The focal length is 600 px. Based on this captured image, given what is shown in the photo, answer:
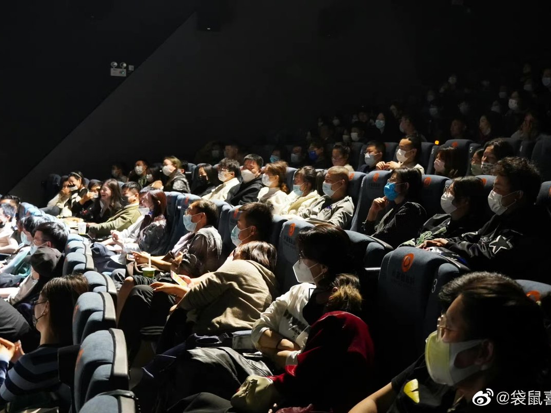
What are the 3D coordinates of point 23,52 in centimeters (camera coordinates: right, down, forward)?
(-350, -214, 837)

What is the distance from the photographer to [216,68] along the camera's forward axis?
850 cm

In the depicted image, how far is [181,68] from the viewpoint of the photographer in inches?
329

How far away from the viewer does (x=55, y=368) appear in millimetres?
1980

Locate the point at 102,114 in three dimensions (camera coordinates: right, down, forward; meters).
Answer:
(-2.36, -1.25, 8.19)

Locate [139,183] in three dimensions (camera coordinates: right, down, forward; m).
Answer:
(-1.60, -0.27, 7.08)

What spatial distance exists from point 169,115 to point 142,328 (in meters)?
5.85

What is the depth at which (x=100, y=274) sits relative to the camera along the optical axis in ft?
8.21

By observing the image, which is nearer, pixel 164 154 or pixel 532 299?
pixel 532 299

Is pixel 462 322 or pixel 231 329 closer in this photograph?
pixel 462 322

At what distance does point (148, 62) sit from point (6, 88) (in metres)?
2.02

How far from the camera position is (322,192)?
428 cm

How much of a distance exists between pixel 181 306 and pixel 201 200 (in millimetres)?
1295

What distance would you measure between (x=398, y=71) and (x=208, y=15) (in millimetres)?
2815

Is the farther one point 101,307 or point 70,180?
point 70,180

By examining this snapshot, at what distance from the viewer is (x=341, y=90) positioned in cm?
877

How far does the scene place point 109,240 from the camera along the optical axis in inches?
197

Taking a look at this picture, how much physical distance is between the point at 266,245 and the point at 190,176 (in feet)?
13.9

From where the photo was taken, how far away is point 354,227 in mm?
3646

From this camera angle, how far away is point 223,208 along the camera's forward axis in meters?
3.77

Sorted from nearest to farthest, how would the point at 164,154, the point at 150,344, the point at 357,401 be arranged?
the point at 357,401, the point at 150,344, the point at 164,154

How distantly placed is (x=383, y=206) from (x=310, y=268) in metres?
1.50

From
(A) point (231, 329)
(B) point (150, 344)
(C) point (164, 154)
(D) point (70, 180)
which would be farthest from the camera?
(C) point (164, 154)
